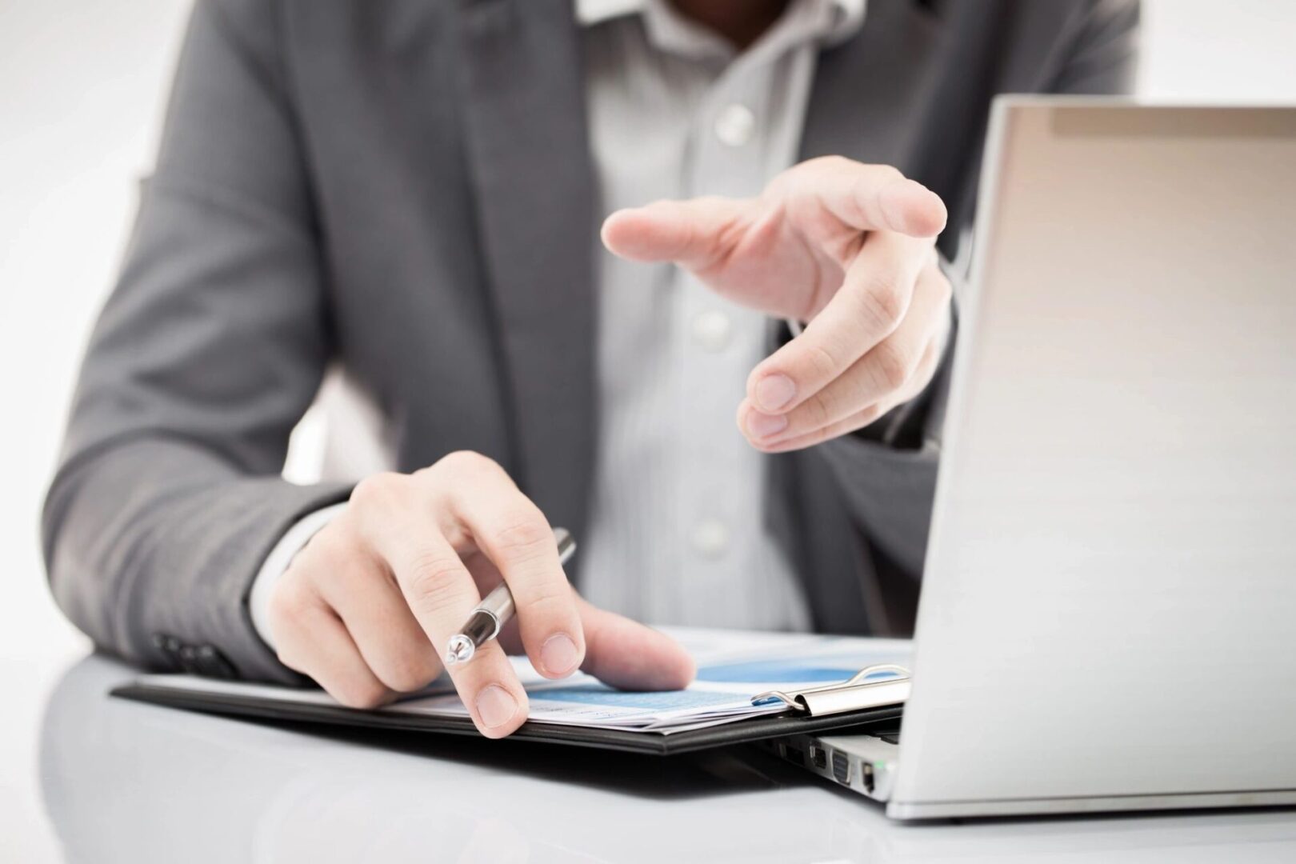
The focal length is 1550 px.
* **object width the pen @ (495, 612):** 1.0 cm
